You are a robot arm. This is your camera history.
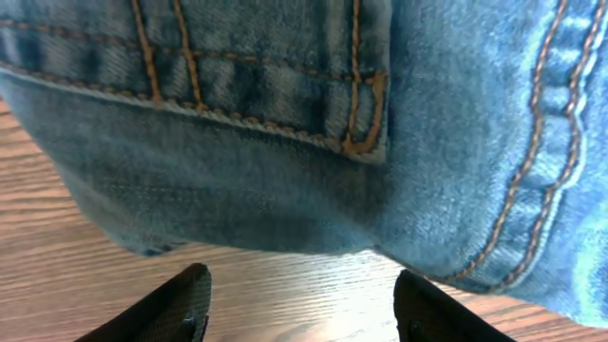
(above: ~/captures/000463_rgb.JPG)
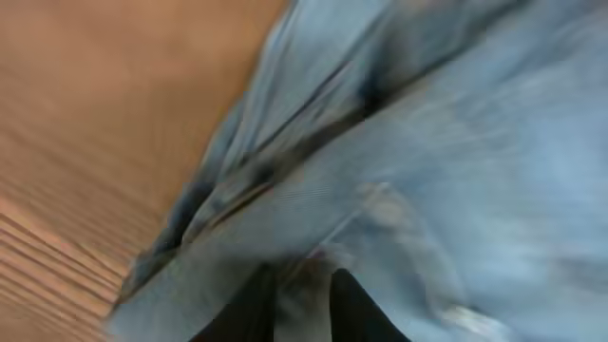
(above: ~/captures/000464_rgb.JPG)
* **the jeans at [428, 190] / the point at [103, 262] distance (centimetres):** 19
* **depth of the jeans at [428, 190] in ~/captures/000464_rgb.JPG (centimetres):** 18
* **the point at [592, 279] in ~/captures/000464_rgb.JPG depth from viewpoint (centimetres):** 18
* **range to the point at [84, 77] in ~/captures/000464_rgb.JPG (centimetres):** 18
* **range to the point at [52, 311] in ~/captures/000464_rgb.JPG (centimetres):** 18
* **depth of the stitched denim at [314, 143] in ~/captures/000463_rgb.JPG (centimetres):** 12
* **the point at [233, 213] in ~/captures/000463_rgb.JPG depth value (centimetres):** 13
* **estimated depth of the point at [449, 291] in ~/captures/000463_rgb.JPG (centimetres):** 17
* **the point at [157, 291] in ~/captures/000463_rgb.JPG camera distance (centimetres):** 7
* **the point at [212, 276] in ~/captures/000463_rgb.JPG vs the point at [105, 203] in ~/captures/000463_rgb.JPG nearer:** point at [105, 203] in ~/captures/000463_rgb.JPG
